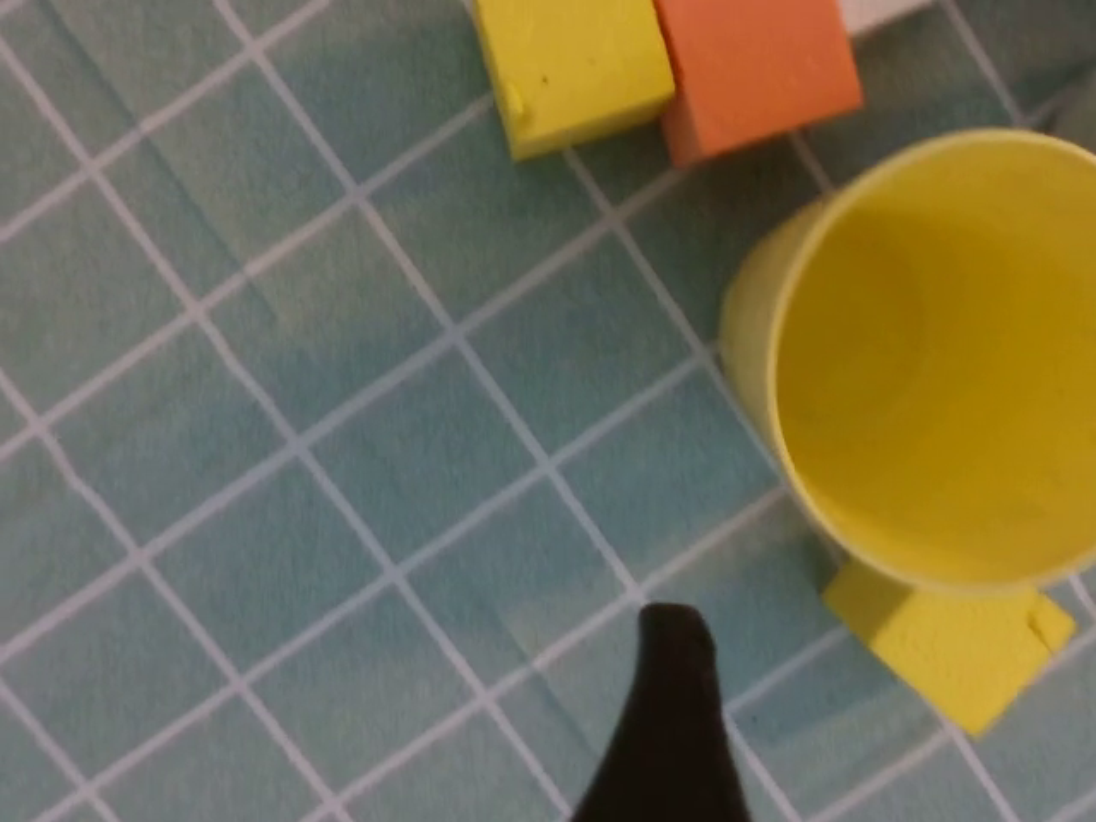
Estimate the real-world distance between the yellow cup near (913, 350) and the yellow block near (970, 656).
75 mm
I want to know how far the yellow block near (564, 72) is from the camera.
216 mm
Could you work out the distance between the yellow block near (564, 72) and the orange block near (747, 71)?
38 mm
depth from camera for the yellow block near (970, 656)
236 mm
